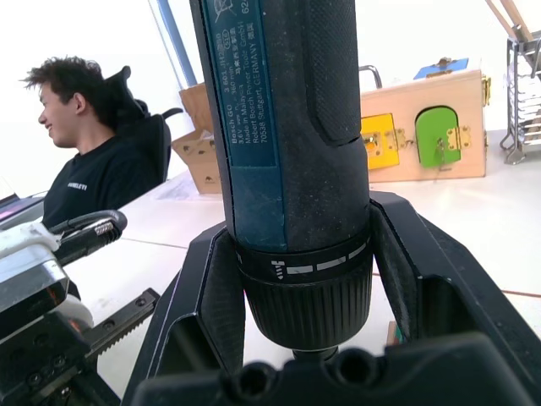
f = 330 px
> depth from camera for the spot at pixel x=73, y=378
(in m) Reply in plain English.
Maybe 0.139 metres.
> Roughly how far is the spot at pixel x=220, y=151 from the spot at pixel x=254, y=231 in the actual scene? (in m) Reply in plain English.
My estimate is 0.020 metres.
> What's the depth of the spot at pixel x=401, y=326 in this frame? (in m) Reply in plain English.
0.070 metres from the camera.
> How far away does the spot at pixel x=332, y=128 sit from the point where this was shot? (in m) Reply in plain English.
The camera is 0.069 metres from the spot at pixel x=332, y=128.
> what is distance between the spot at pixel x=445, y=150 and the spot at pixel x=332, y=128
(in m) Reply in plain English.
Best guess: 0.402 metres.
